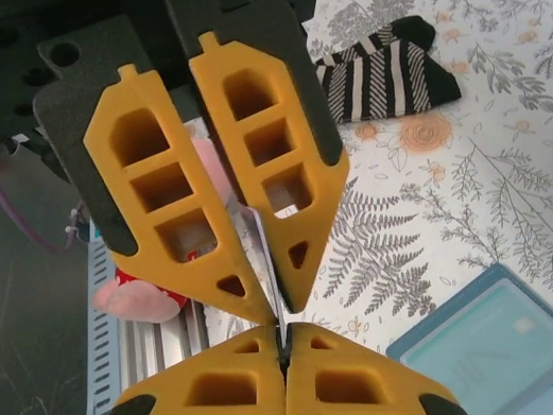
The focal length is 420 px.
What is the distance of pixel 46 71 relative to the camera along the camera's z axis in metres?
0.102

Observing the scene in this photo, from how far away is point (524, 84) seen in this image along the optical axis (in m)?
0.354

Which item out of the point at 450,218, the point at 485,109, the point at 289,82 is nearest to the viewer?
the point at 289,82

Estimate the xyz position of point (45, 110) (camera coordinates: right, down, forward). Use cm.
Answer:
(-4.7, -2.0, 8.4)

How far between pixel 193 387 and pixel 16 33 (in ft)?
0.266

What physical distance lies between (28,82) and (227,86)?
5.2 centimetres

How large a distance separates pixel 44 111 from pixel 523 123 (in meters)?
0.361

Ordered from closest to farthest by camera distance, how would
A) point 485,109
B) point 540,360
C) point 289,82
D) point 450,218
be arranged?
point 289,82 → point 540,360 → point 450,218 → point 485,109

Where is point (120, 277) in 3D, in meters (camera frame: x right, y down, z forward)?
(-0.140, 0.063, 0.378)

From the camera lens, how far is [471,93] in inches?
14.69

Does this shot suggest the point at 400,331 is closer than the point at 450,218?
Yes

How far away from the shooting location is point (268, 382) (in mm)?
68

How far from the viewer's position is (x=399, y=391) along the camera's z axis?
0.064m

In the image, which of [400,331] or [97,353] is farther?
[97,353]

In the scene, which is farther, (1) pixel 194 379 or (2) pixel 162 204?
(2) pixel 162 204

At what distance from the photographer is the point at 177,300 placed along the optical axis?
1.213 ft

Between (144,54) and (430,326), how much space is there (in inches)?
10.84

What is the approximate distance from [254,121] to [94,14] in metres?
0.043

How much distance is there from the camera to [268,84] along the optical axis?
0.306ft

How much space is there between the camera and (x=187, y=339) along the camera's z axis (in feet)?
1.283

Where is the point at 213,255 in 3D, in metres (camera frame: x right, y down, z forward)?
(-0.014, 0.010, 0.092)

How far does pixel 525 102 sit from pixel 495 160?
6.2cm

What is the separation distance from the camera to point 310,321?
0.344 metres
